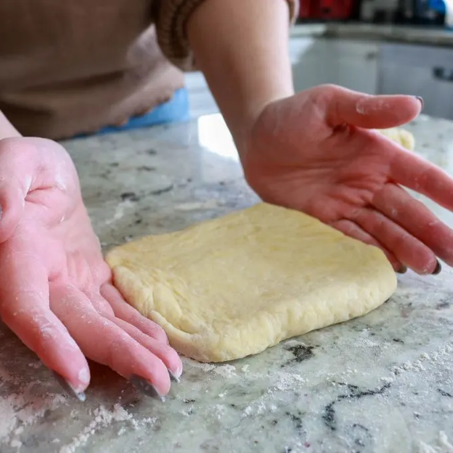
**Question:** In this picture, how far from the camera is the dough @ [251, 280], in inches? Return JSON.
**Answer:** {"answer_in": 23.5}

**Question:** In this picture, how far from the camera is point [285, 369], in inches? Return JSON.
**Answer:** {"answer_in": 20.9}

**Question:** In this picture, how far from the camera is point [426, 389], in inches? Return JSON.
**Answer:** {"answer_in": 20.0}

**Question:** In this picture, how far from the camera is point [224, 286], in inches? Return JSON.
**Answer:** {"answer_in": 23.3}

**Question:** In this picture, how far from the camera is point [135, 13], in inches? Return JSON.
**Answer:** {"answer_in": 34.6}

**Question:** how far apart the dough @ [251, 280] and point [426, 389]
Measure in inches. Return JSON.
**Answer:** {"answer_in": 6.0}

